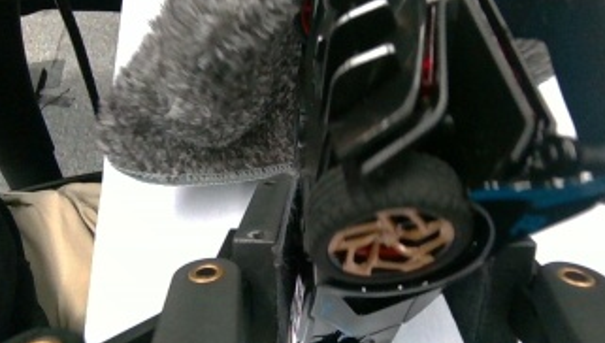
The distance from the camera to point (x=315, y=340) is 9 cm.
The z-distance from the camera to point (x=553, y=287) is 6 cm.
From the camera's viewpoint, the closer of point (x=592, y=225) and point (x=575, y=306) is point (x=575, y=306).
The camera's distance to point (x=213, y=144) is greater than its distance to point (x=581, y=293) by 11 cm.
Point (x=553, y=287) lies at a distance from point (x=315, y=340) of about 5 cm.
The segment joining point (x=575, y=306) and point (x=259, y=163) has a length of 14 cm.
The distance from the camera to point (x=259, y=163) comes out to 19 cm.
